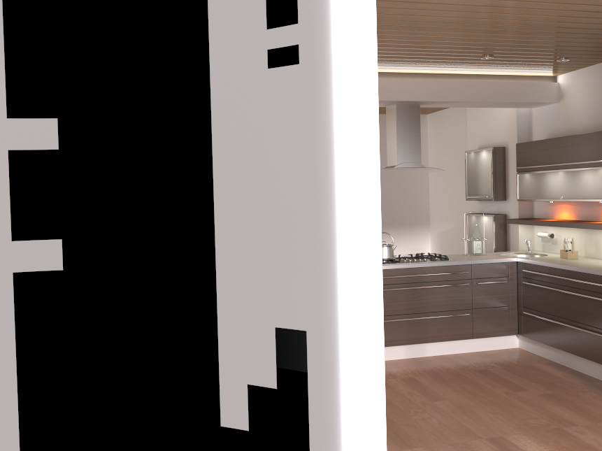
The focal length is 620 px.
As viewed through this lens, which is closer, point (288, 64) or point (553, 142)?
point (288, 64)

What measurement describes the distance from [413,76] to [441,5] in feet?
6.93

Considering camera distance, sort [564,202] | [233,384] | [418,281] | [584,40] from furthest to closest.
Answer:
1. [564,202]
2. [418,281]
3. [584,40]
4. [233,384]

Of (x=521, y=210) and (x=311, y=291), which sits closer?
(x=311, y=291)

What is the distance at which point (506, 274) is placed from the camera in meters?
6.04

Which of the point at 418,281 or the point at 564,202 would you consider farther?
the point at 564,202

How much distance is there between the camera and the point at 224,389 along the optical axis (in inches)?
78.2

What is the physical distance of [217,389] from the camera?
6.50ft

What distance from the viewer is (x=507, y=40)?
184 inches

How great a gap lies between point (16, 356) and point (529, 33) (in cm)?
404

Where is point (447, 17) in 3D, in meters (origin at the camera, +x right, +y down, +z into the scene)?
(0.95, -1.35, 4.00)

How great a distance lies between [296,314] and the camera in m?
2.04

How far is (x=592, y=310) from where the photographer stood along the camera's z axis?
16.7 feet

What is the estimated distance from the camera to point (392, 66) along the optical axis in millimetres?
5491

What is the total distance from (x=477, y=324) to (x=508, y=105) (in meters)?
2.25

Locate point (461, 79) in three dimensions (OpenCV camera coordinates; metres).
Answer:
(1.55, -1.41, 5.96)

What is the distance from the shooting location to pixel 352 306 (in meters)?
2.08

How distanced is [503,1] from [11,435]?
3.39 meters

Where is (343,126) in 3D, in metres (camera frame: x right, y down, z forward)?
(0.14, -0.33, 2.05)

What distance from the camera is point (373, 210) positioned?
6.95 feet

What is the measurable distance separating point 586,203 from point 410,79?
2043 millimetres

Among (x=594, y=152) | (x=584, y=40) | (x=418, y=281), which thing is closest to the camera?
(x=584, y=40)

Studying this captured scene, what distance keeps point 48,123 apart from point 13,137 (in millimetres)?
106
